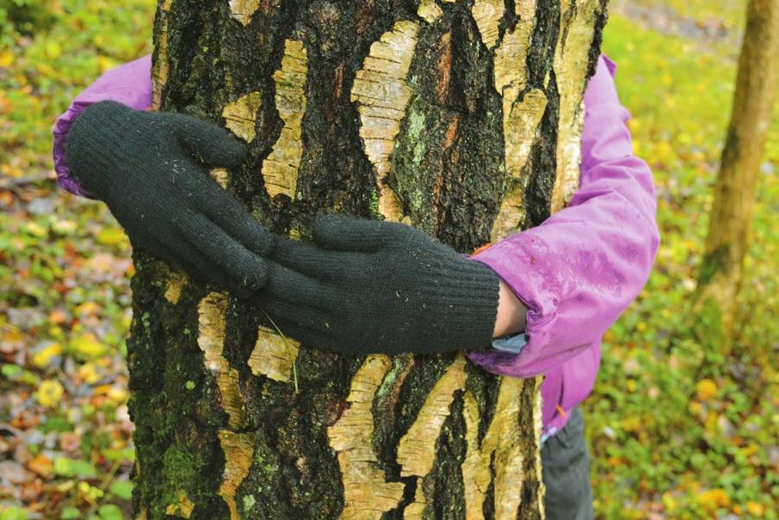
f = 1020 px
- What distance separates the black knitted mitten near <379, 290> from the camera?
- 79.6 centimetres
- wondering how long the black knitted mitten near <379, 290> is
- 18.0 centimetres
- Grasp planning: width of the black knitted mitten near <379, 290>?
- 10.2 centimetres
